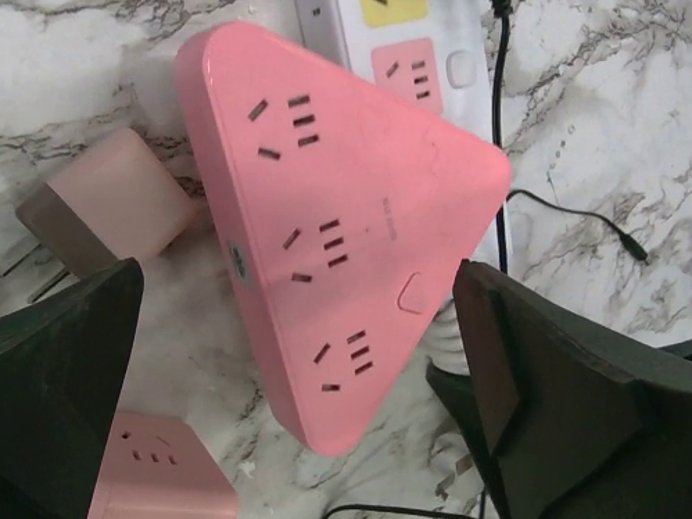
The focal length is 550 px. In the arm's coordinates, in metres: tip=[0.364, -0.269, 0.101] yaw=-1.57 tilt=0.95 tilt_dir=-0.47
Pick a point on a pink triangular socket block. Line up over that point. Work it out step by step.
Pink triangular socket block: pixel (329, 242)
Spot straight below the gripper: (264, 261)
Error right in the picture ≈ 0.022 m
Error up in the picture ≈ 0.005 m
Picture right, in the arm's axes = (cos(yaw), sin(yaw)) = (cos(-1.57), sin(-1.57)) = (0.001, -1.000)
Picture up, in the arm's axes = (-sin(yaw), cos(yaw)) = (1.000, 0.001)
Move = error right · picture right + error up · picture up = 0.022 · (0.001, -1.000) + 0.005 · (1.000, 0.001) = (0.005, -0.022) m
Target = tip + move = (0.364, -0.269) + (0.005, -0.022) = (0.369, -0.291) m
Length of the move = √(0.005² + (-0.022)²) = 0.023 m
Already lined up (within 0.02 m)? 0.023 ≥ 0.02, so no
